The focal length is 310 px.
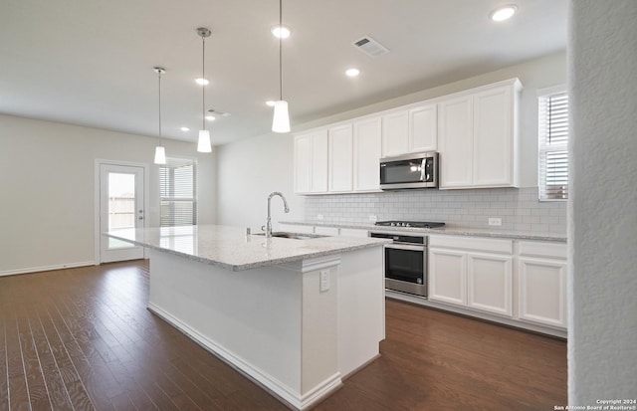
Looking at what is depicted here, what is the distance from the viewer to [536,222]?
3199mm

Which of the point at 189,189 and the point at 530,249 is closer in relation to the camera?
the point at 530,249

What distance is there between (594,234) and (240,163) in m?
7.00

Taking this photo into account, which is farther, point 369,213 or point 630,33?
point 369,213

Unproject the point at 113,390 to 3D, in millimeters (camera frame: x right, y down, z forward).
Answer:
(-1324, 1198, 2008)

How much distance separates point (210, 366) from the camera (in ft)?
7.50

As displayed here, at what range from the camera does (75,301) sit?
12.5ft

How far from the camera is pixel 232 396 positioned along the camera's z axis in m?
1.93

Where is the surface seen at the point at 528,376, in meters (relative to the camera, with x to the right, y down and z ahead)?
(1.44, 1.18, 2.14)

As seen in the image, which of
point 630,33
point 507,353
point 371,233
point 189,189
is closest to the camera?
point 630,33

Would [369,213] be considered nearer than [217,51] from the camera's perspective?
No

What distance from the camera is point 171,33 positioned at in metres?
2.69

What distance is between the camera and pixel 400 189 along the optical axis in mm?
4012

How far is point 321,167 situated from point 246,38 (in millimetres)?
2426

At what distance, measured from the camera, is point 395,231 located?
146 inches

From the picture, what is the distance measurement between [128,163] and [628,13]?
24.0ft

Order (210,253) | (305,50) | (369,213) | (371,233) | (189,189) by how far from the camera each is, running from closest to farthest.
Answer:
(210,253) → (305,50) → (371,233) → (369,213) → (189,189)

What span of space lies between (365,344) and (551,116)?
297 cm

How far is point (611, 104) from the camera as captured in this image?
0.44 meters

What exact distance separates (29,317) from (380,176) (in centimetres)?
424

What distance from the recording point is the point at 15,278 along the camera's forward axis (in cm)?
494

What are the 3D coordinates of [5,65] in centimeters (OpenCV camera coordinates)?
(-331, -148, 328)

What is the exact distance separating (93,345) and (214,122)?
403 cm
